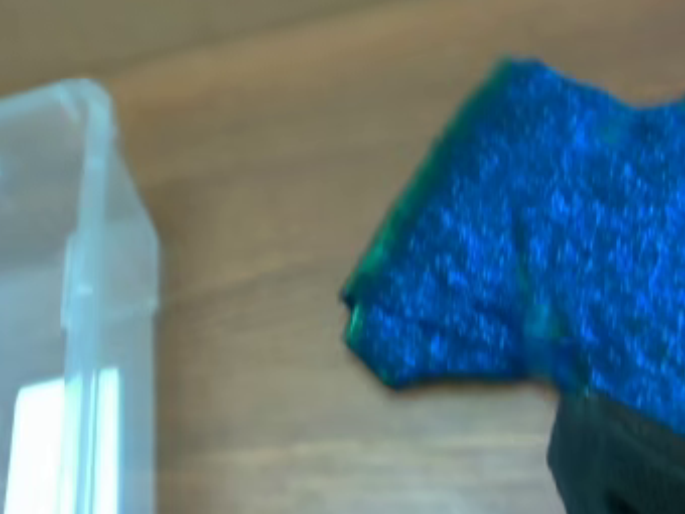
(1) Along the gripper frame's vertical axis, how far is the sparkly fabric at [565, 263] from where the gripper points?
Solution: The gripper's vertical error to the sparkly fabric at [565, 263], expressed in its own frame, is 11.6 cm down.
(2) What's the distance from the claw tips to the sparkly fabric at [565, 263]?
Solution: Measured from the fingertips, the sparkly fabric at [565, 263] is 31.2 cm away.
